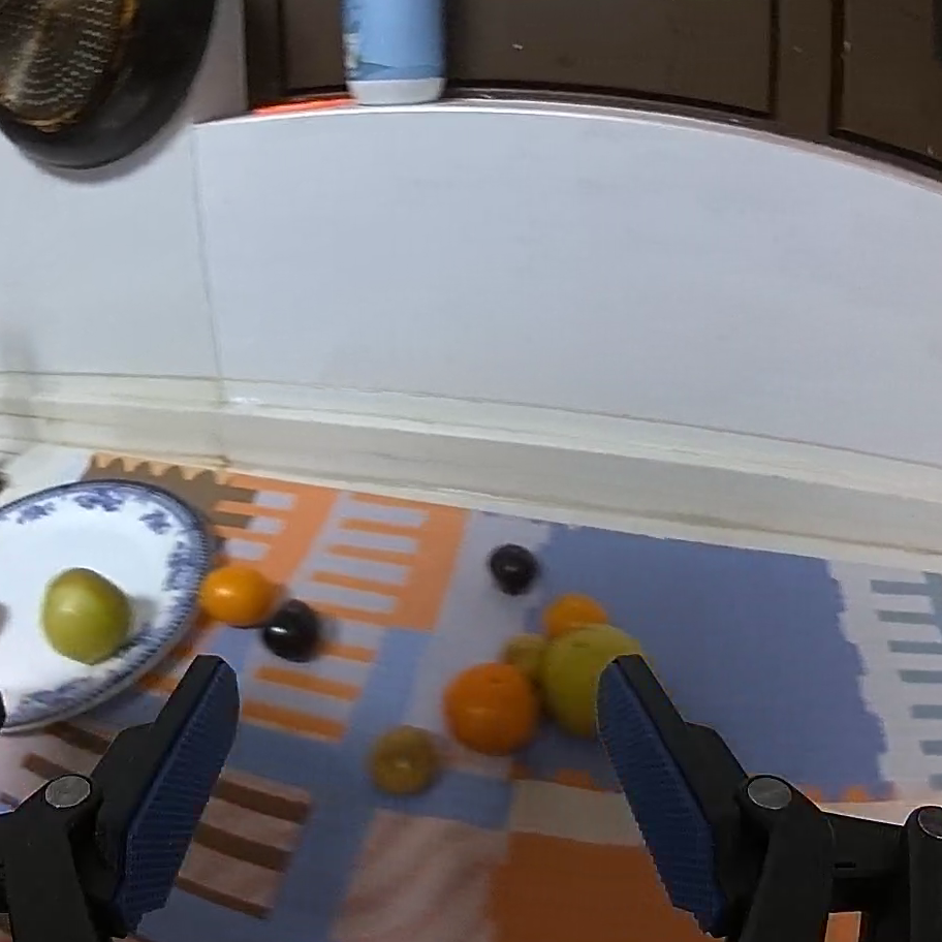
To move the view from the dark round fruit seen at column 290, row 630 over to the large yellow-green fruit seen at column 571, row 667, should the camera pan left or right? right
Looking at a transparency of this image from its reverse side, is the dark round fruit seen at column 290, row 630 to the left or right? right
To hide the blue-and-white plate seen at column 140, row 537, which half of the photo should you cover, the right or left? left
